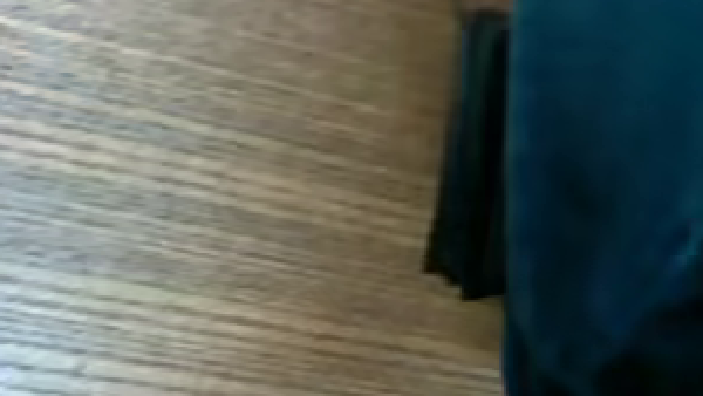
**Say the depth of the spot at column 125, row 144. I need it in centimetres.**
12 centimetres

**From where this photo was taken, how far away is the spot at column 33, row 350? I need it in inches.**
5 inches

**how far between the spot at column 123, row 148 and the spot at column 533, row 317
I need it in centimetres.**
7 centimetres

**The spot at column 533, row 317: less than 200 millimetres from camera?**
yes

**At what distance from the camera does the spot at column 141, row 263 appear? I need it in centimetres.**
12 centimetres

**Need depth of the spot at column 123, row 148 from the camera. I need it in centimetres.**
12 centimetres

